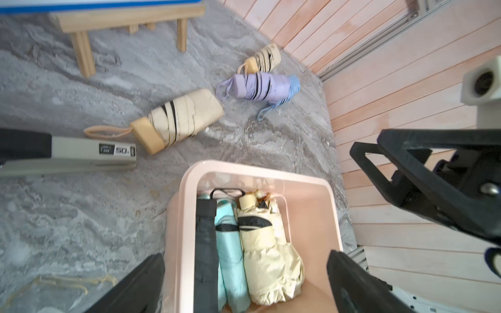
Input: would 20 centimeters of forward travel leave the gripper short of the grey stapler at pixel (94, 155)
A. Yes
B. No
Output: B
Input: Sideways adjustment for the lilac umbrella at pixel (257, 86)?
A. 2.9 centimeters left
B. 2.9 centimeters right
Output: B
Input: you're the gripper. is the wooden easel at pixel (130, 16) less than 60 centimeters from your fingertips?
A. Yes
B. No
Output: A
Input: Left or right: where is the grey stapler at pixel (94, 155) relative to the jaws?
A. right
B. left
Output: B
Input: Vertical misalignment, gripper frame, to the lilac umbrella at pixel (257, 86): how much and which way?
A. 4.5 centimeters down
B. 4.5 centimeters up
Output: B
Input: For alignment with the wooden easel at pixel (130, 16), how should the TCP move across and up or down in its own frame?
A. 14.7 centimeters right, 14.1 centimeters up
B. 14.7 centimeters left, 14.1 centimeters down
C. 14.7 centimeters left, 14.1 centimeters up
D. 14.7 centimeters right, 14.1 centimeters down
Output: C
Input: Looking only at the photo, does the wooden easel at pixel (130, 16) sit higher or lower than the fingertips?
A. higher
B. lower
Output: A
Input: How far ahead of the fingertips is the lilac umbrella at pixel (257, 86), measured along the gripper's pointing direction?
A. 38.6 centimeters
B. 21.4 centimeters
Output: A
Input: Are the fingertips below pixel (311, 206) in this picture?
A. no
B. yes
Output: B
